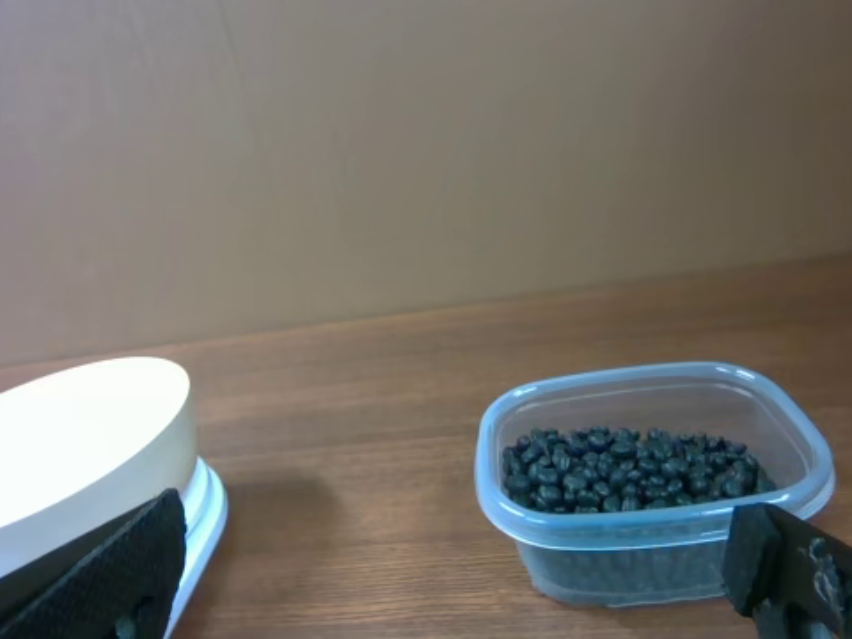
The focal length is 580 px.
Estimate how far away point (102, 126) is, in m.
0.567
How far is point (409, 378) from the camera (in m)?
0.509
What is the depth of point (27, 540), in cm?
25.5
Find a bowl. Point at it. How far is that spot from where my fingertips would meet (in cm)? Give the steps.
Where the fingertips would meet: pixel (463, 529), depth ≈ 9.5 cm
Bowl: pixel (638, 558), depth ≈ 25.2 cm
Forward = object depth − fingertip depth = 25.2 − 9.5 = 15.7 cm
Right of the fingertips ≈ 7.7 cm
Down from the fingertips ≈ 7.1 cm
Total distance = √(forward² + right² + down²) = √(15.7² + 7.7² + 7.1²) = 18.9 cm
